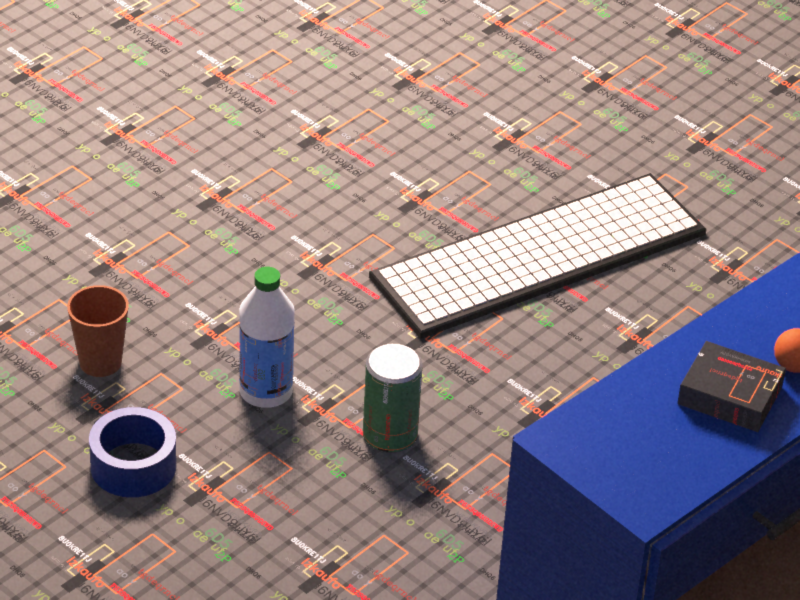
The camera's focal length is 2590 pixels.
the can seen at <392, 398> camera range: 3.01 m
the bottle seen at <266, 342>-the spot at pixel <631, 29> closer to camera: The bottle seen at <266, 342>
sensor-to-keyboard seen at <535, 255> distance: 3.32 m
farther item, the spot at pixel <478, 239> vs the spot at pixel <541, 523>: The spot at pixel <478, 239>
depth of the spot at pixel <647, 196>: 3.42 m
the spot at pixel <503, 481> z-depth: 3.04 m
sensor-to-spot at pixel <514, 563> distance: 2.71 m
